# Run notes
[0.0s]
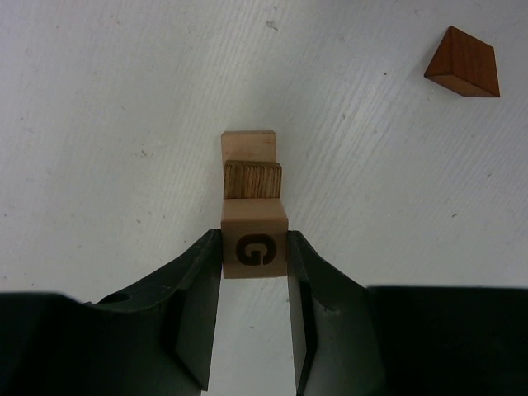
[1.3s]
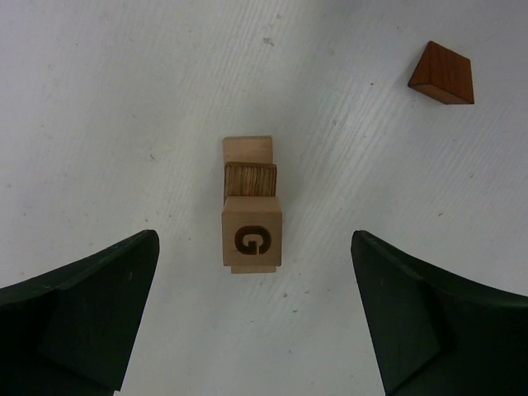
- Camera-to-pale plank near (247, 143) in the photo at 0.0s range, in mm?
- 176 mm
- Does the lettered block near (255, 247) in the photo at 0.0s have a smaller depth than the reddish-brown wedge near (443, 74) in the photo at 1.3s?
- yes
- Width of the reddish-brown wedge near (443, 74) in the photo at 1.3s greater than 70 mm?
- no
